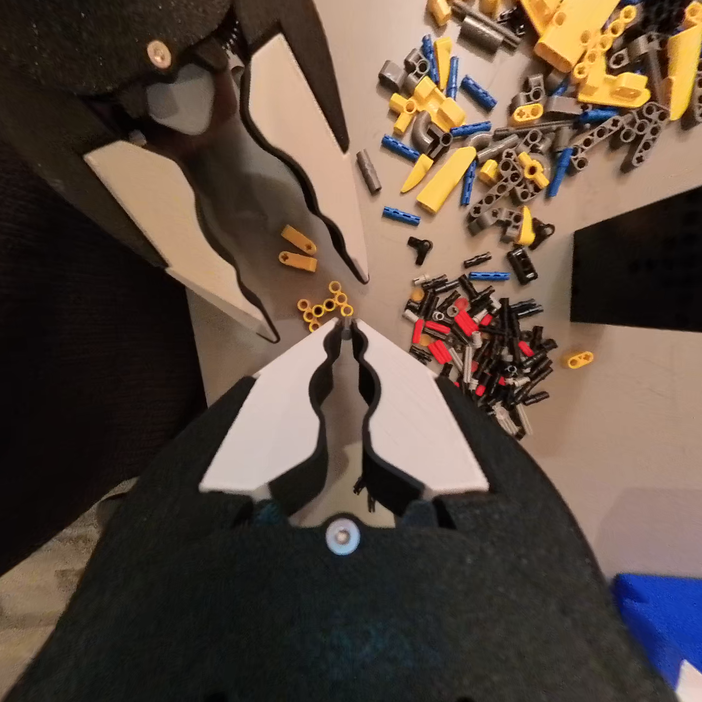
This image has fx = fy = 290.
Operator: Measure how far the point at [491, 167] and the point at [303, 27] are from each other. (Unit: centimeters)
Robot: 12.2 cm
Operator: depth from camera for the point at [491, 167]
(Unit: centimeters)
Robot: 17.2 cm
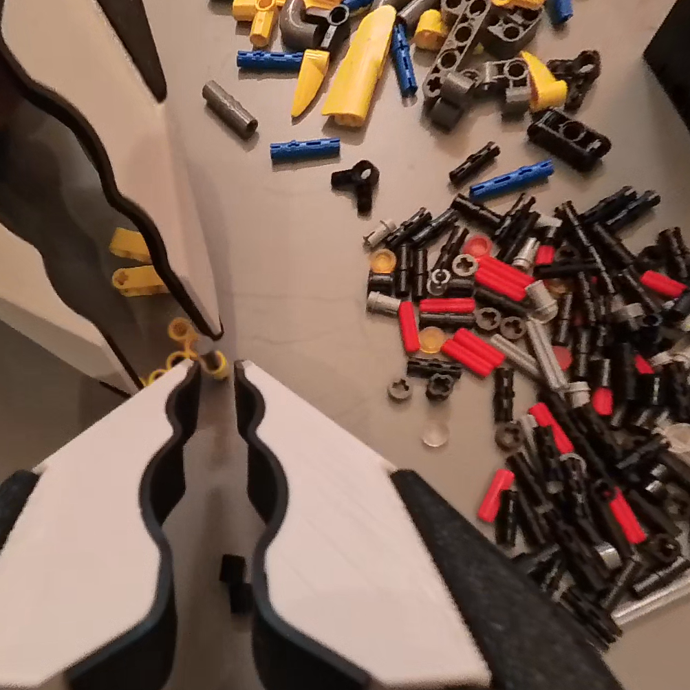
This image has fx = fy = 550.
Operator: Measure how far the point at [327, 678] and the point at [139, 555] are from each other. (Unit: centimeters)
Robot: 3.0 cm
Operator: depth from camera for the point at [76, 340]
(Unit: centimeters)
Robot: 14.1 cm
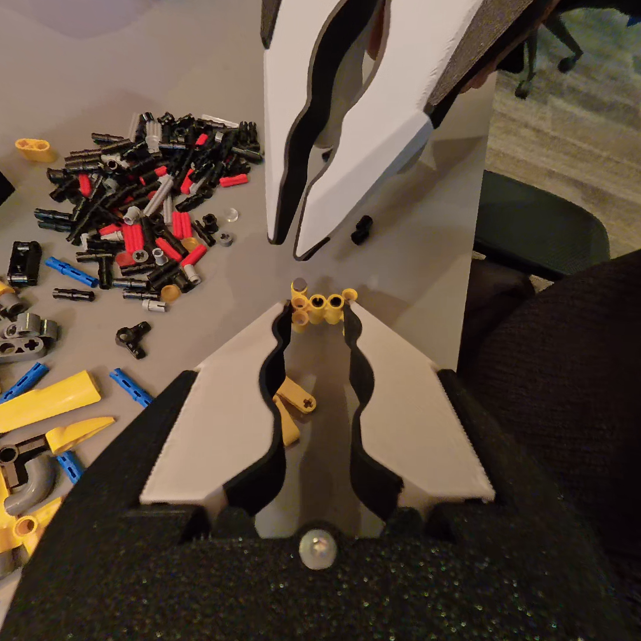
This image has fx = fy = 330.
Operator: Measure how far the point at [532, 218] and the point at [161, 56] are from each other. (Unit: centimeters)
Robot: 33.4 cm
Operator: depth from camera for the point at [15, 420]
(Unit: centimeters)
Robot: 12.7 cm
